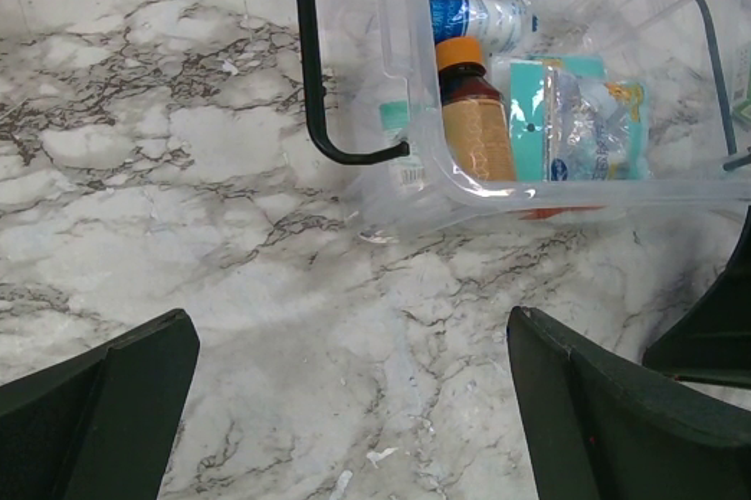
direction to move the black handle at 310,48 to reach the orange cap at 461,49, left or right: right
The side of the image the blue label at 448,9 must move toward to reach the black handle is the left.
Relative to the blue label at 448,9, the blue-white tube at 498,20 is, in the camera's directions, 3.2 cm to the right, 0.0 cm down and 1.5 cm forward.
